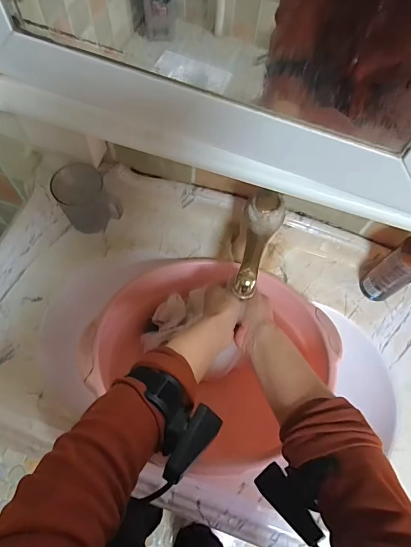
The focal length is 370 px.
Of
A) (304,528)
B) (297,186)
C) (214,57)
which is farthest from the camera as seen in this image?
(214,57)

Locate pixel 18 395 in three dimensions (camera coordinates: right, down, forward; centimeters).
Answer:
(-27.5, 18.0, 54.5)

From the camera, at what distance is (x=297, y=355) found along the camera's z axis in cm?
40.6

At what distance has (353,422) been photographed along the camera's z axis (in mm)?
335

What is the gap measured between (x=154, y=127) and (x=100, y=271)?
308 millimetres

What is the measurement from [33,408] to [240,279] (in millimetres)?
356

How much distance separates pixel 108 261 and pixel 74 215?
0.315ft

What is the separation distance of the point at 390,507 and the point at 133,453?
0.196 m

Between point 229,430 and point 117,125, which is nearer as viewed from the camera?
point 117,125

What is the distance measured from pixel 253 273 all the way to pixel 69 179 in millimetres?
350

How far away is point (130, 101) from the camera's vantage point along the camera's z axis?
391mm

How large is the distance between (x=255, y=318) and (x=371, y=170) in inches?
9.40

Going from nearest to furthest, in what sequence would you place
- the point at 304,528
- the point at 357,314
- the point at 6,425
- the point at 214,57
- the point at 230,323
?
1. the point at 304,528
2. the point at 230,323
3. the point at 6,425
4. the point at 357,314
5. the point at 214,57

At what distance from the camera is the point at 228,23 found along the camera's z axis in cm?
201.6

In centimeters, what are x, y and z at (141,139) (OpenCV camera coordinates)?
(-7.3, -15.3, 42.0)

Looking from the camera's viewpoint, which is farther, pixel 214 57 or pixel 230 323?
pixel 214 57

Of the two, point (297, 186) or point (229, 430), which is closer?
point (297, 186)

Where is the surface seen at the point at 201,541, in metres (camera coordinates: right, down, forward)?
(-0.012, 0.724, 1.006)

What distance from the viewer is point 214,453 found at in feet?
2.135

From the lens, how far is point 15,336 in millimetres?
585

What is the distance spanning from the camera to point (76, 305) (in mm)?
617

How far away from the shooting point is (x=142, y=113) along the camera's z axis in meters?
0.398

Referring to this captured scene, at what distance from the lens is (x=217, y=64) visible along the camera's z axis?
2.153 m
